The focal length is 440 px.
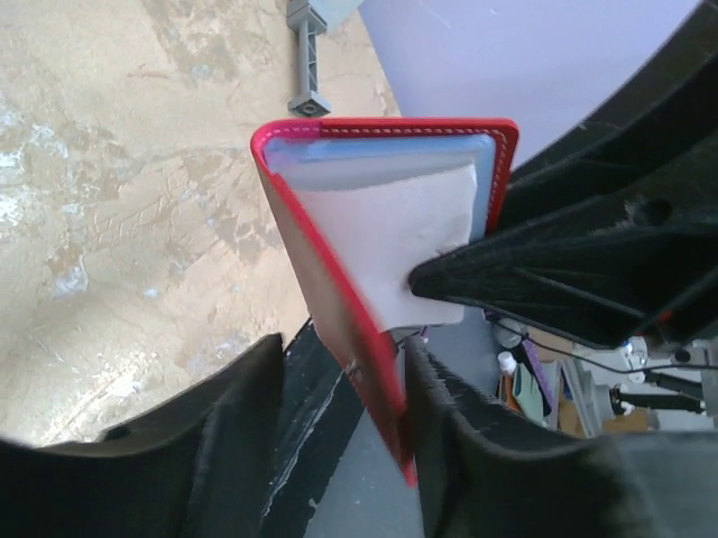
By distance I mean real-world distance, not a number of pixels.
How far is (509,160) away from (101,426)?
252 millimetres

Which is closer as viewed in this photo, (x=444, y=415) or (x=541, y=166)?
(x=444, y=415)

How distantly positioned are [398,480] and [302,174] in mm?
427

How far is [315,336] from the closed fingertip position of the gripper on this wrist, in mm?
263

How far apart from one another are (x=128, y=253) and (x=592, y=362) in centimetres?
145.7

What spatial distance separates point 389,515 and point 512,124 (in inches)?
17.07

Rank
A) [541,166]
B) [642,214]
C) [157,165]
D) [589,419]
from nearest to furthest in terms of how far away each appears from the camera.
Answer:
[642,214]
[541,166]
[157,165]
[589,419]

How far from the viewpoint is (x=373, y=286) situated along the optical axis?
16.6 cm

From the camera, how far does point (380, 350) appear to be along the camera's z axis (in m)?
0.12

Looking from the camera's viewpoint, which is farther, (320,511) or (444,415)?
(320,511)

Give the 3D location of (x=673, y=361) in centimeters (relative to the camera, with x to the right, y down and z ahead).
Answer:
(54.1, 15.6, 76.1)

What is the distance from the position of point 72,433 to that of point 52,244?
103mm

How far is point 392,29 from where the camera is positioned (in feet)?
2.12

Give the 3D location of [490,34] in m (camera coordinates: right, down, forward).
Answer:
(0.174, -0.334, 0.606)

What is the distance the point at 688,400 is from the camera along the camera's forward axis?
1293 millimetres

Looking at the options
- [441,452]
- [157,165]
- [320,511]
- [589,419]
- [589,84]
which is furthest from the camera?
[589,419]

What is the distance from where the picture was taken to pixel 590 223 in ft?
0.43

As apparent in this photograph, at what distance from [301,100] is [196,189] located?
16.7 cm

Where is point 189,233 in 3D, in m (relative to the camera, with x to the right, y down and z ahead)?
(-0.128, -0.028, 0.316)

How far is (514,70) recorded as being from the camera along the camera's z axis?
62.2 cm

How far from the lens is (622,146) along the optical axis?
139 millimetres

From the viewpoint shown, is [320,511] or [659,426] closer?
[320,511]

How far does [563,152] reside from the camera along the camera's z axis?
14.9 centimetres

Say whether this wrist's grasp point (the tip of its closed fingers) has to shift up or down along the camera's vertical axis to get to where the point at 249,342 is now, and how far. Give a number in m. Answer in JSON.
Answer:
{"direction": "down", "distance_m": 0.031}

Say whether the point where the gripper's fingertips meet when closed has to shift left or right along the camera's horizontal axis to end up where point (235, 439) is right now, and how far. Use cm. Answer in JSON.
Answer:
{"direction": "left", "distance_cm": 1.8}

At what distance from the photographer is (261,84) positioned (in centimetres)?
41.5

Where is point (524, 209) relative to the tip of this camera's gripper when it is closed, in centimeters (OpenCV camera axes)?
(6.5, -4.7, 0.9)
